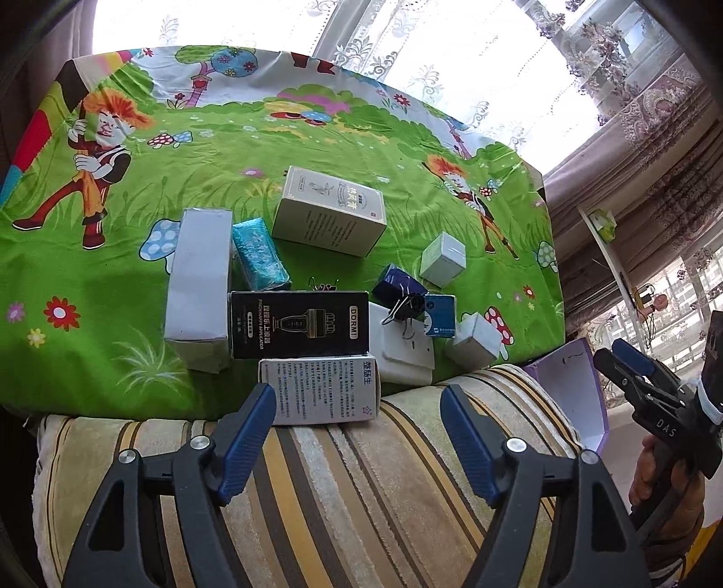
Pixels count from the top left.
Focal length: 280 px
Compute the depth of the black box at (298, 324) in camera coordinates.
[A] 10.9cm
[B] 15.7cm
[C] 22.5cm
[B] 15.7cm
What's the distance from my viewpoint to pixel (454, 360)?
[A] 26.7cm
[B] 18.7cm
[A] 26.7cm
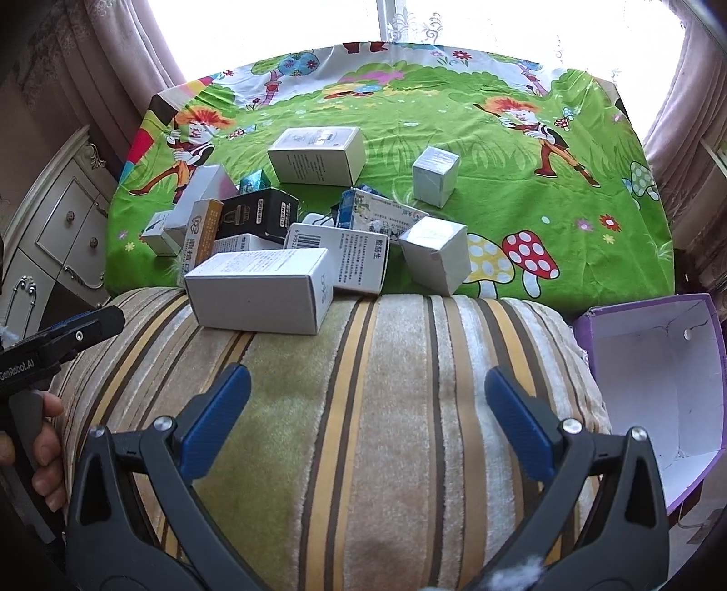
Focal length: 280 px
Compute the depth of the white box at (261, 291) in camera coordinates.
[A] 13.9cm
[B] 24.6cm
[A] 13.9cm
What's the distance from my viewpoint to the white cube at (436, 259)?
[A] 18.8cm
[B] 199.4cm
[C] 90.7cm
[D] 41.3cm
[A] 18.8cm
